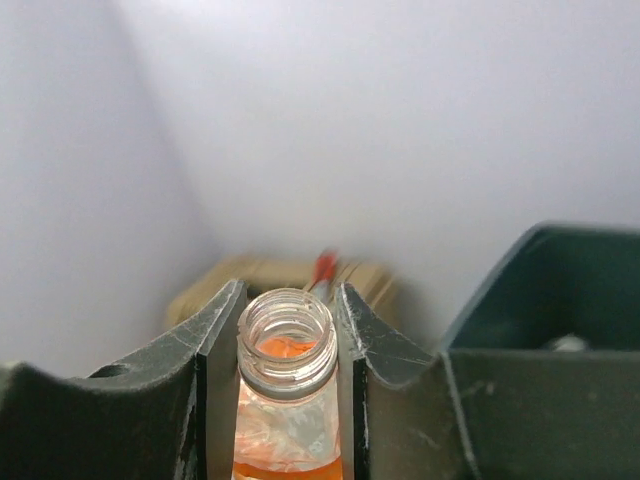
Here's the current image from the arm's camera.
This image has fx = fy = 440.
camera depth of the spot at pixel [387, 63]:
27.1 in
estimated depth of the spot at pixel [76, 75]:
32.8 in
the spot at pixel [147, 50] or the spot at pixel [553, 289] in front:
the spot at pixel [553, 289]
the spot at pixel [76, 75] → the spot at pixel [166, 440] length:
37.8 in
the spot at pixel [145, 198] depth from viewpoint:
37.8 in
